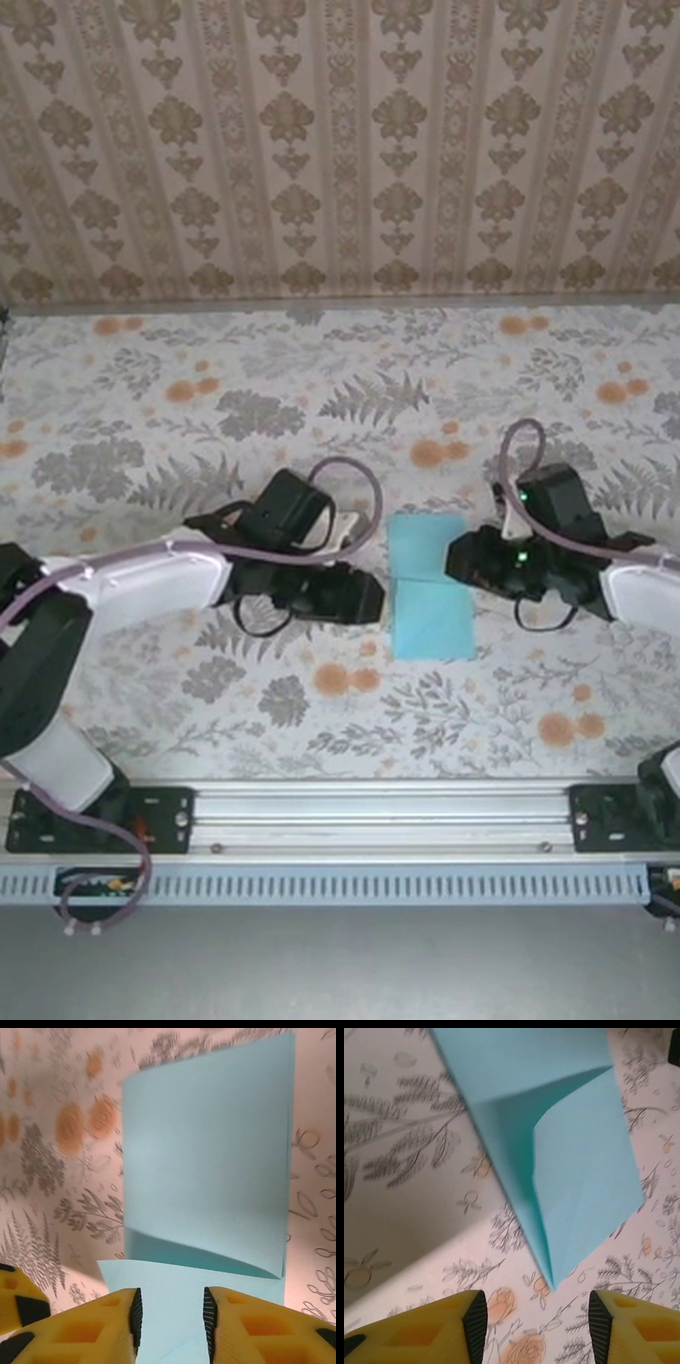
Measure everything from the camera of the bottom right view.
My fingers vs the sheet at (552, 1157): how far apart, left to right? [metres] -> 0.008 meters to the right
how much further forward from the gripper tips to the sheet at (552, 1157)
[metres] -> 0.073 meters
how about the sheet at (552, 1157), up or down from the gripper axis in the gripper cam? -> up
